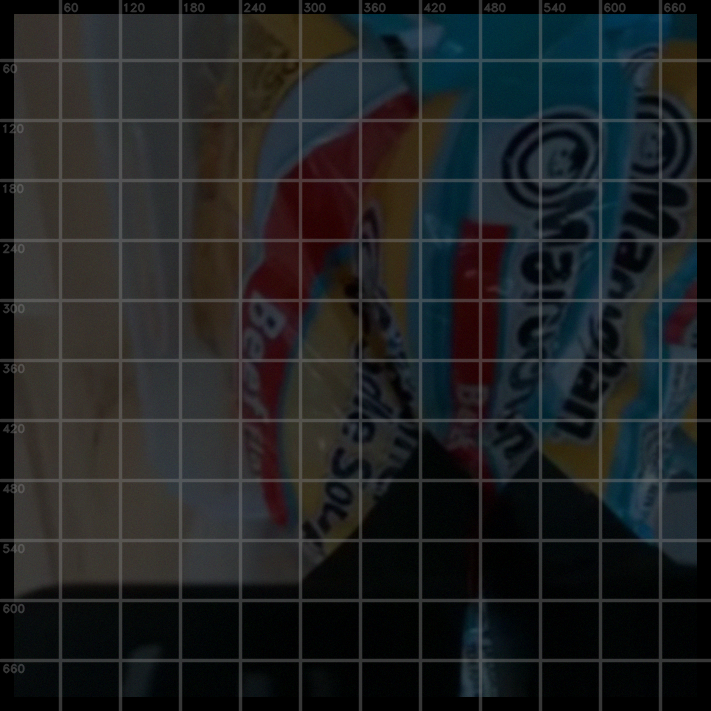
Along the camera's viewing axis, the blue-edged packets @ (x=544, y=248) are 83 mm out.
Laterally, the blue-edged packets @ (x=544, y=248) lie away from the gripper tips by 9 mm to the right.
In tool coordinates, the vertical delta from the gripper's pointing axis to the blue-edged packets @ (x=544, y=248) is 38 mm up.
